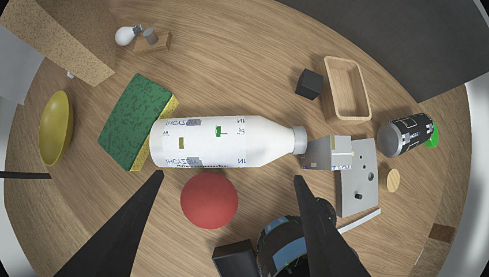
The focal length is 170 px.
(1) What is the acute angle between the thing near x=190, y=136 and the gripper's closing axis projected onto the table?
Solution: 3 deg
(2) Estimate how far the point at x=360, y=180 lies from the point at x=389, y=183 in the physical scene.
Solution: 0.06 meters
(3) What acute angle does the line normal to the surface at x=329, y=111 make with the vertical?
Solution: 90 deg
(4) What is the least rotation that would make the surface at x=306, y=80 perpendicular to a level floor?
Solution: 89 deg
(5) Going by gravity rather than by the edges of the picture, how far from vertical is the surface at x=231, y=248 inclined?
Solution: 0 deg
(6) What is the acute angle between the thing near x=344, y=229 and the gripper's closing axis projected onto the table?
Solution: 12 deg
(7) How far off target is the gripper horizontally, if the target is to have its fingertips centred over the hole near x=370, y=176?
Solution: 0.19 meters
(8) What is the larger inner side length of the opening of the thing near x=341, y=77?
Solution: 0.08 meters
